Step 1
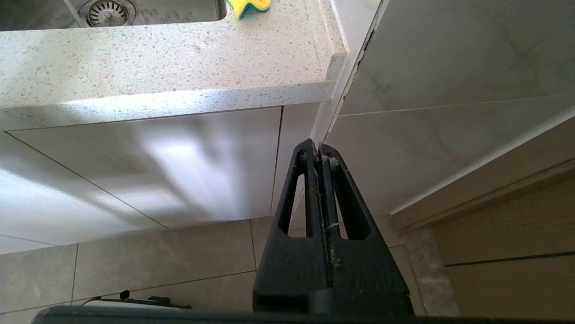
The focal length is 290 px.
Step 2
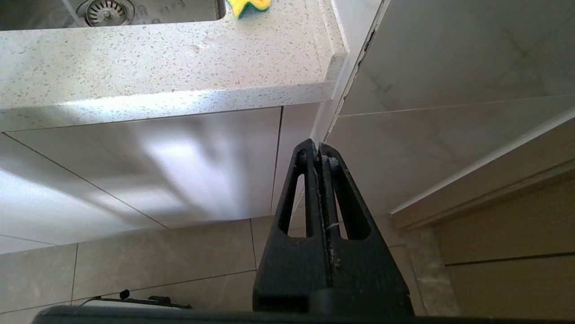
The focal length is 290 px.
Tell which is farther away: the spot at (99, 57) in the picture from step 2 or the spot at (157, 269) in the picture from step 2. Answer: The spot at (157, 269) in the picture from step 2.
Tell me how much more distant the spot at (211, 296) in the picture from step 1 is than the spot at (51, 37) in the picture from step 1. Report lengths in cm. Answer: Roughly 81.9 cm.
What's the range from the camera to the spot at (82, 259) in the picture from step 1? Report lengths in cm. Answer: Roughly 113.2 cm.
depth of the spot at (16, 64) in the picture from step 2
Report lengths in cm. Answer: Roughly 28.2 cm.
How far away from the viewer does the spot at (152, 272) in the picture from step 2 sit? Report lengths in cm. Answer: Roughly 113.1 cm.
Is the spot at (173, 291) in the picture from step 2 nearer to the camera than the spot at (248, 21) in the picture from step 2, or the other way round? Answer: The spot at (248, 21) in the picture from step 2.
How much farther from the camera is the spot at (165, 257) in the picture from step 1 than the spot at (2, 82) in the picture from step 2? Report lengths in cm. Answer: 87.9 cm.
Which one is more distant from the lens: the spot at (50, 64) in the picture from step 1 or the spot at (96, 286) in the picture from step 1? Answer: The spot at (96, 286) in the picture from step 1.
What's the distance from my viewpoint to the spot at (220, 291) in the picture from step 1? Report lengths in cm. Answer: Roughly 112.8 cm.
